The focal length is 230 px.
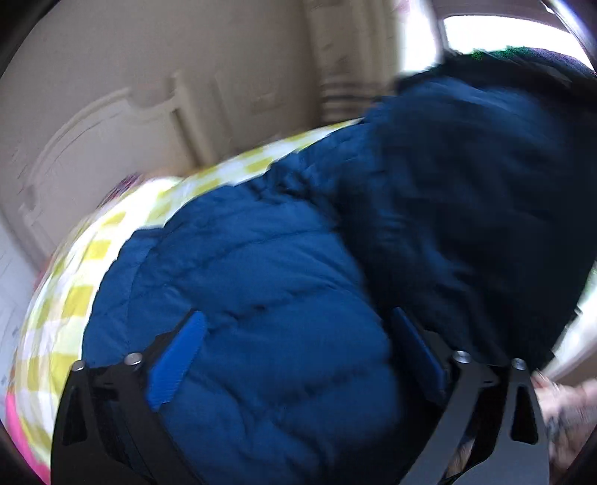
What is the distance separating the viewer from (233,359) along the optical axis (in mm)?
99

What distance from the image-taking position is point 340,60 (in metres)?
0.751

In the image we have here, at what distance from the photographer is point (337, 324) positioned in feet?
0.347

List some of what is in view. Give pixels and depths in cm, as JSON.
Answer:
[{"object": "padded jacket", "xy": [261, 299], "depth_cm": 11.4}]

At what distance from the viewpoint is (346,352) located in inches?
3.78

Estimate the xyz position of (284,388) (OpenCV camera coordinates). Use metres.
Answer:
(-0.006, 0.063, 0.087)

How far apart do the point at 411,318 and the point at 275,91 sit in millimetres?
1268

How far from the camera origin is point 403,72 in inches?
20.12

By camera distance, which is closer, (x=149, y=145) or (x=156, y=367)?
(x=156, y=367)

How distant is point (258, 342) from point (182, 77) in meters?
1.254

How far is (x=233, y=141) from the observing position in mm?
1103

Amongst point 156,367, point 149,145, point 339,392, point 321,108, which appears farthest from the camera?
point 321,108

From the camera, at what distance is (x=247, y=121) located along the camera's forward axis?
1073 millimetres

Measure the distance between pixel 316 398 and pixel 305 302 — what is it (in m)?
0.050

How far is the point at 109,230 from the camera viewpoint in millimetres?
317

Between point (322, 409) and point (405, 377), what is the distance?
0.040m

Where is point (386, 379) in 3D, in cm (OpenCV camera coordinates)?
(4.0, 6.2, 8.7)

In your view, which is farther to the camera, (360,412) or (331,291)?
(331,291)
